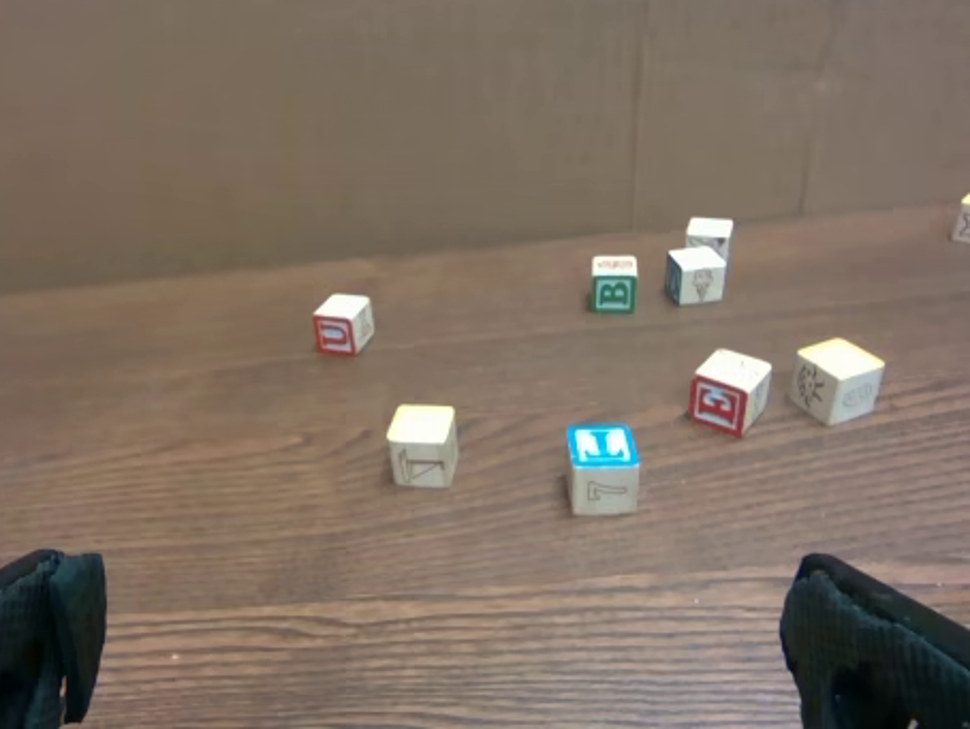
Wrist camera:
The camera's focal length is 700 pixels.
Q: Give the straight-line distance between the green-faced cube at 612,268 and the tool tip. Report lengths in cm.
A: Close to 41.4 centimetres.
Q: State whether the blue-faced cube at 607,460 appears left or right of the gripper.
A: The blue-faced cube at 607,460? right.
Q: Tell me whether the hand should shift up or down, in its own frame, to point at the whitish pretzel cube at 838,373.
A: It's down in the gripper's frame.
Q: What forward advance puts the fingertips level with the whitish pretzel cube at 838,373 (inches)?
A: 9.4 inches or so.
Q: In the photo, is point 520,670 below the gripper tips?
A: Yes.
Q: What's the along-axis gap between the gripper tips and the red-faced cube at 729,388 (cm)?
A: 23.6 centimetres ahead.
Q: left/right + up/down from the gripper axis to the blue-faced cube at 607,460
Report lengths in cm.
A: Go 8.6 centimetres right and 11.1 centimetres down.
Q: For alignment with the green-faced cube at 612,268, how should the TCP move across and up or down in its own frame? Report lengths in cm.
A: Shift 13.4 centimetres right and 8.9 centimetres down.
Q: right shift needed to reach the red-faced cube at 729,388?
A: yes
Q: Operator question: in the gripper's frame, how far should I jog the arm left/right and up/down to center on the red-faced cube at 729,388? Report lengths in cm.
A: You'd move 15.9 centimetres right and 10.1 centimetres down.
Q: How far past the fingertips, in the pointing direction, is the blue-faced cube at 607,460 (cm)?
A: 18.7 centimetres or so.
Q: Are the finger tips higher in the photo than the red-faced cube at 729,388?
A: No.
